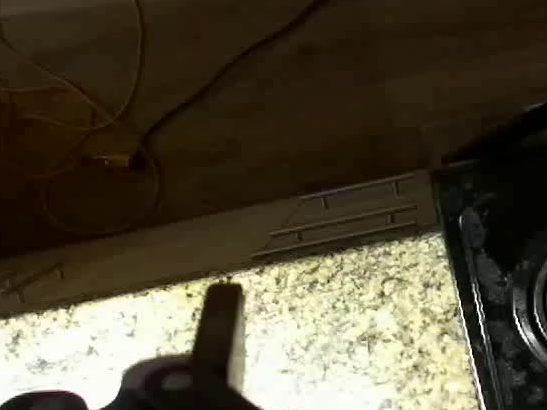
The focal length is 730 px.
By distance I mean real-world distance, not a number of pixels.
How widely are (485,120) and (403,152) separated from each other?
0.189 m

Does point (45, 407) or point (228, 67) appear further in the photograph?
point (228, 67)

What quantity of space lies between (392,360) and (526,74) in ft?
3.170

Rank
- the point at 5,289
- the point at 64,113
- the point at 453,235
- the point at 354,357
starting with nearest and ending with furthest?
the point at 453,235, the point at 354,357, the point at 5,289, the point at 64,113

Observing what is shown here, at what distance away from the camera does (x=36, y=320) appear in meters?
0.845

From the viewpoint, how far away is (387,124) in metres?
1.624

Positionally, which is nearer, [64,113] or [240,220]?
[240,220]

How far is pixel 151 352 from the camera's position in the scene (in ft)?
2.796

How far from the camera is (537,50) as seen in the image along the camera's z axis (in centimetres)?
154.3

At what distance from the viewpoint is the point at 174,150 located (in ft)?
5.629

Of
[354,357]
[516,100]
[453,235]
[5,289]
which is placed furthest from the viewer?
[516,100]

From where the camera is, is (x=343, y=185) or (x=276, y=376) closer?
(x=276, y=376)

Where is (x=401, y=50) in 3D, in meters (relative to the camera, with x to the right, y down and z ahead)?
(0.278, -0.334, 1.594)

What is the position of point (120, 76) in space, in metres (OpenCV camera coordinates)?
(-0.346, -0.291, 1.707)

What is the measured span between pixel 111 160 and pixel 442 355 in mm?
1131

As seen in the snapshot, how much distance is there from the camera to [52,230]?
5.893 ft

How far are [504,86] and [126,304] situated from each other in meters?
1.047

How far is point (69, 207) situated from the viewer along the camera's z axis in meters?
1.780

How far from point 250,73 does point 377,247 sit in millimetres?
952

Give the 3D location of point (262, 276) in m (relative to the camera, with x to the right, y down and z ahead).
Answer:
(-0.012, 0.080, 0.813)

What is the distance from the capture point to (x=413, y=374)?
801 mm

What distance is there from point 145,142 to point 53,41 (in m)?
0.306

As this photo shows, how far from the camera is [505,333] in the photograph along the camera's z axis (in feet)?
2.349
